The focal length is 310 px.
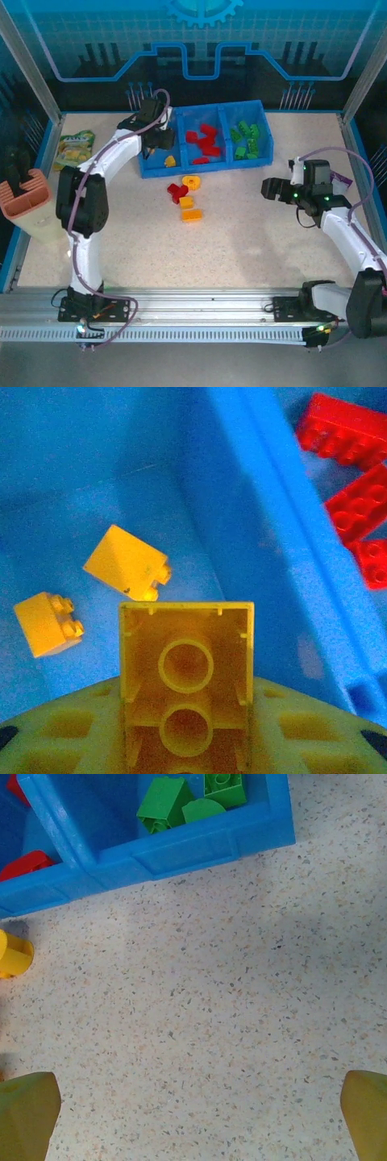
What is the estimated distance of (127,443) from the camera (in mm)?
179

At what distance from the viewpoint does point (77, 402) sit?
0.457 ft

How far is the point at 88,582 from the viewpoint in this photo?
20.6 cm

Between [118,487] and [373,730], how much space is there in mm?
200

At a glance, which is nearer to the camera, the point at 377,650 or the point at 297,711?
the point at 297,711

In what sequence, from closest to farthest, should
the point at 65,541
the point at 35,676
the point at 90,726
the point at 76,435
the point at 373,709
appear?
the point at 90,726, the point at 373,709, the point at 76,435, the point at 35,676, the point at 65,541

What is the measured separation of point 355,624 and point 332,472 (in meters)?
0.165

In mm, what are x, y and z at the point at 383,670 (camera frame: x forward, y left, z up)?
(99, -59, -28)

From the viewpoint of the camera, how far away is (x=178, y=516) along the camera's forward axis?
21.8cm

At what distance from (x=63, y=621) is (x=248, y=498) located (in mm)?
126

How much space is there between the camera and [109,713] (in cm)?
6.8

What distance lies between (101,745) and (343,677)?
7.6 centimetres

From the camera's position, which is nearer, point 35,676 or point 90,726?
point 90,726

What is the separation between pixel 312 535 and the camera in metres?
0.106

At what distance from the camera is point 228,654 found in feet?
0.264

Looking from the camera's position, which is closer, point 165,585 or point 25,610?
point 25,610

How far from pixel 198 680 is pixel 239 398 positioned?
0.328ft

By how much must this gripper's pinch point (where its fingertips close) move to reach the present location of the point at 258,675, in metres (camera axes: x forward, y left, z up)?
(0.087, -0.039, -0.020)

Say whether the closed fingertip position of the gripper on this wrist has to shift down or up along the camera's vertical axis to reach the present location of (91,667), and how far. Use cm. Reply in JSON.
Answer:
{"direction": "down", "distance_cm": 2.2}

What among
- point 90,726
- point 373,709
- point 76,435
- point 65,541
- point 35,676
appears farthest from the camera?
point 65,541

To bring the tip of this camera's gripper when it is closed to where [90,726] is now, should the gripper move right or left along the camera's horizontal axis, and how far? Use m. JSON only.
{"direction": "left", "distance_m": 0.019}

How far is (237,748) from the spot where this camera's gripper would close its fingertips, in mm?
21

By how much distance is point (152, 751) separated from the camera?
0.079m

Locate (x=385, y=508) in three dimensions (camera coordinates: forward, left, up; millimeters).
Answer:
(210, -126, 48)

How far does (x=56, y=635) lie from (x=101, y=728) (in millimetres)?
123

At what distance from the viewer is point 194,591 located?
0.210m

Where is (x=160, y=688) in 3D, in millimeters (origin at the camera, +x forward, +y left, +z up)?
(81, 9, -28)
